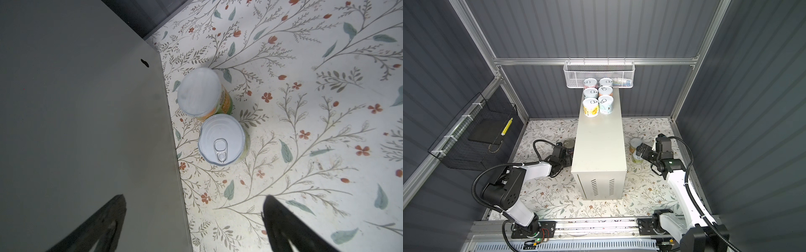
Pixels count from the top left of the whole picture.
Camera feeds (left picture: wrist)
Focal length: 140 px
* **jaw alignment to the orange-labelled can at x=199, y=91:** right: 0.4 in, then up: 1.1 in
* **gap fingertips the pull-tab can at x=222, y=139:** 5.1 in
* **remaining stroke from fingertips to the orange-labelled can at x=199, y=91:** 6.1 in
